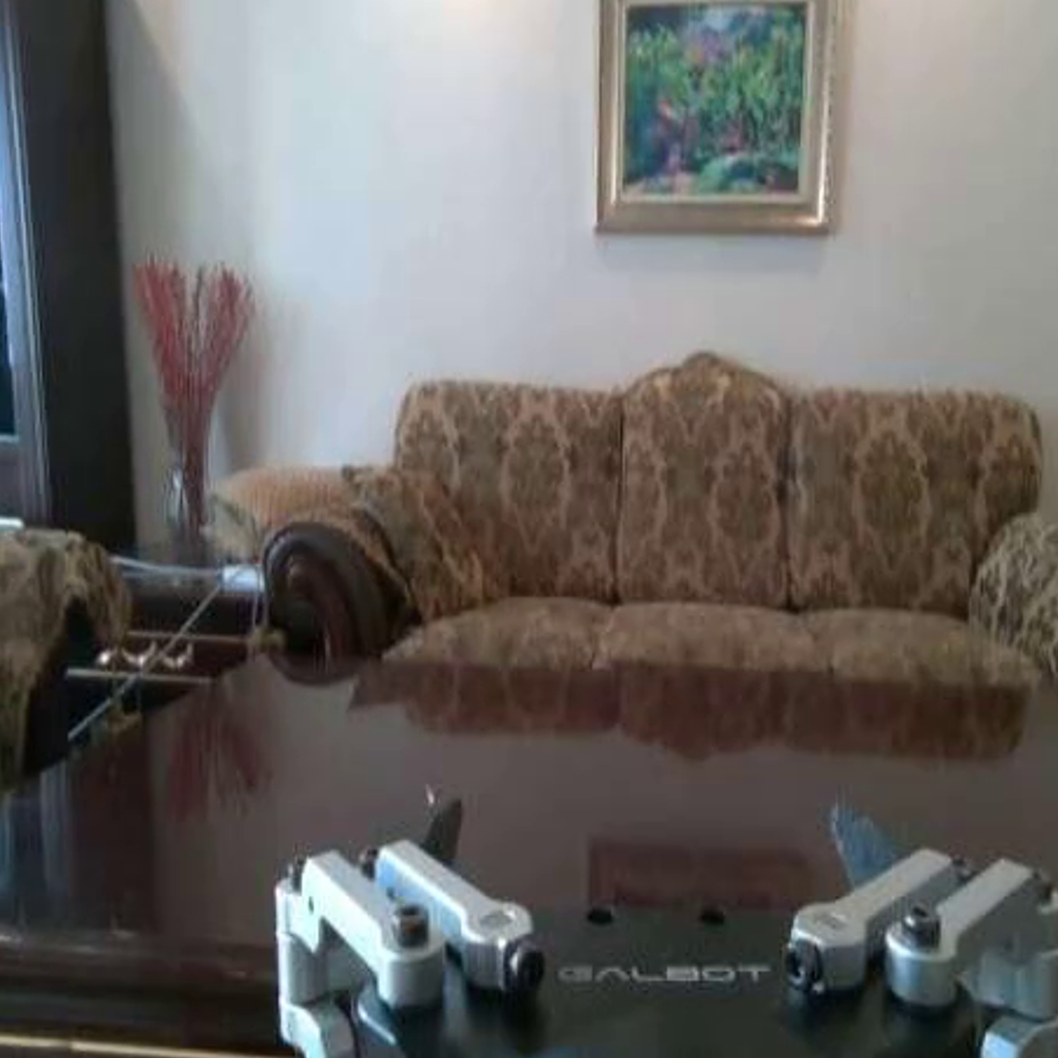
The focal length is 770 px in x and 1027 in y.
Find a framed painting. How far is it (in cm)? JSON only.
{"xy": [715, 111], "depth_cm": 263.3}
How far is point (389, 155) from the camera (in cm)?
276.9
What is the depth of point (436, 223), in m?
2.77
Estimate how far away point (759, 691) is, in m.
1.37
